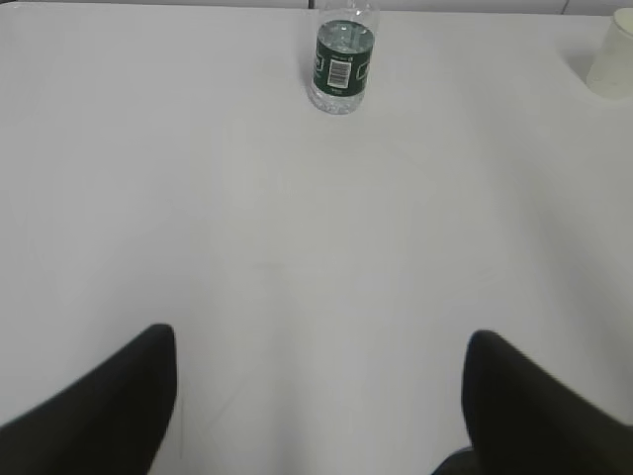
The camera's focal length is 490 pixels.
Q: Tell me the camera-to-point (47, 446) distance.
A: approximately 7 centimetres
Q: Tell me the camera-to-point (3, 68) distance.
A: approximately 53 centimetres
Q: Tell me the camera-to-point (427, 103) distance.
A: approximately 56 centimetres
